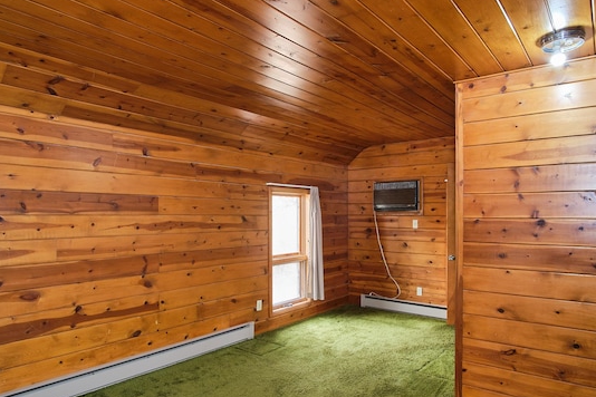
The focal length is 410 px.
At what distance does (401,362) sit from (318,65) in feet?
8.57

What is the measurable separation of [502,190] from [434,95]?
101 cm

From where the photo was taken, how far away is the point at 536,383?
2.44m

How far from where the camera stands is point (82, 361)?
121 inches

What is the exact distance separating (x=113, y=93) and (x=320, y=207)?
3.03 m

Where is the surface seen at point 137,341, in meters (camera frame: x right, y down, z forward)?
(-1.31, 1.18, 3.40)

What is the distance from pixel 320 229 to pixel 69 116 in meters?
3.06

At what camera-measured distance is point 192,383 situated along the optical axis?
3.21 m

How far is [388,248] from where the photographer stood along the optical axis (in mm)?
5470

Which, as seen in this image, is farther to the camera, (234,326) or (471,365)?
(234,326)

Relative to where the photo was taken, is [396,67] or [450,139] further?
[450,139]

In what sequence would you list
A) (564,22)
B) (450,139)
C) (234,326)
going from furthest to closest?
1. (450,139)
2. (234,326)
3. (564,22)

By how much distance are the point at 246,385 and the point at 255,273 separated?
1.43m

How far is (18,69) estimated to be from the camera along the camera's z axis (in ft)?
8.11

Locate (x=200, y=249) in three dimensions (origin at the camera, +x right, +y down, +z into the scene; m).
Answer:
(-0.91, 0.48, 3.91)

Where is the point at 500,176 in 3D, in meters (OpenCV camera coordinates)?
(1.31, -0.14, 2.60)

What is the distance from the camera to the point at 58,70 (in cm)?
256

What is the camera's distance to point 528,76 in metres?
2.52

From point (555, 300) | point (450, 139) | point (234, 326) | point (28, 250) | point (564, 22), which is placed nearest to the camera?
point (564, 22)

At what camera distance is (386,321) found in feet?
16.0

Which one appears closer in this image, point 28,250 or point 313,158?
point 28,250

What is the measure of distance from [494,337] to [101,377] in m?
2.85

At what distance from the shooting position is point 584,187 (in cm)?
231
